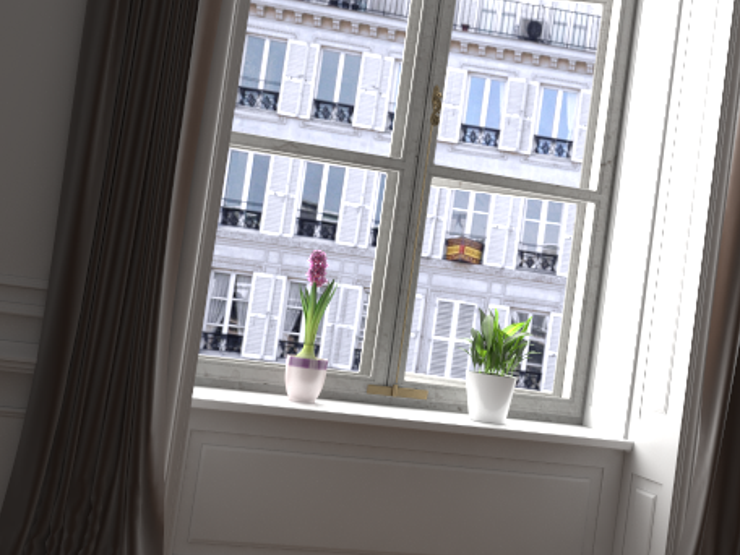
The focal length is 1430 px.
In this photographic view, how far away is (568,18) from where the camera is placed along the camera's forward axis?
7.82m

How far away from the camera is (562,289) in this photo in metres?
7.83

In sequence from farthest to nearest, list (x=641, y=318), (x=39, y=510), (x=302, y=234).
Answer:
1. (x=302, y=234)
2. (x=641, y=318)
3. (x=39, y=510)

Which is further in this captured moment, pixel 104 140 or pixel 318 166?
pixel 318 166

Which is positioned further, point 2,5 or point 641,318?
point 641,318

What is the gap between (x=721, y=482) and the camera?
13.9 feet

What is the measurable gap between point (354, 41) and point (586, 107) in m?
1.33

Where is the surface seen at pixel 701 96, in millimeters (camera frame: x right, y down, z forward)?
(1049, -572, 4451)

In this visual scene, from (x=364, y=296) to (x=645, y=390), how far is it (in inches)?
128

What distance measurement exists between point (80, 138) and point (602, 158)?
1.97 metres

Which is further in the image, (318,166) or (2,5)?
(318,166)

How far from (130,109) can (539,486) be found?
5.90 ft

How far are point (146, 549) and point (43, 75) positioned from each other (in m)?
1.26

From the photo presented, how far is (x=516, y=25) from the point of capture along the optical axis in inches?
307

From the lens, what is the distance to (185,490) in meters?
4.30

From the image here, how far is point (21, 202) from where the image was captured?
3798 millimetres

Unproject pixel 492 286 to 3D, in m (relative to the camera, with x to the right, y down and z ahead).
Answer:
(0.67, 0.05, 7.80)

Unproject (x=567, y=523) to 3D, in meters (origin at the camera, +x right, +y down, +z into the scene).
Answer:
(0.63, 0.79, 4.62)

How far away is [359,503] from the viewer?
4.44 m

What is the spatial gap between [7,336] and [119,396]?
334mm

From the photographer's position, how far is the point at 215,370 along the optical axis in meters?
4.61

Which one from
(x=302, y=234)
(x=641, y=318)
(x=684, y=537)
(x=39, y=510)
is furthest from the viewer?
(x=302, y=234)

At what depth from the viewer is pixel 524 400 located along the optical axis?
4899 millimetres
